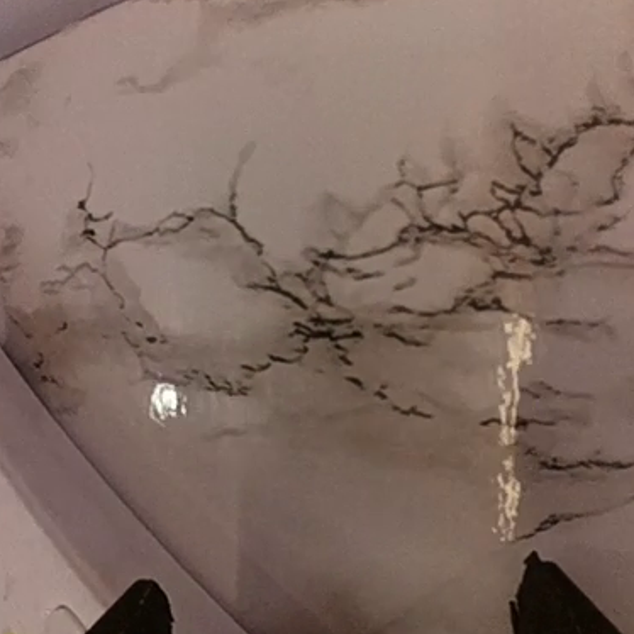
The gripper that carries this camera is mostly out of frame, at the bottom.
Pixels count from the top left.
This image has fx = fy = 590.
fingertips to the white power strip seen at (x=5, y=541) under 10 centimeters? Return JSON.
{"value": true}
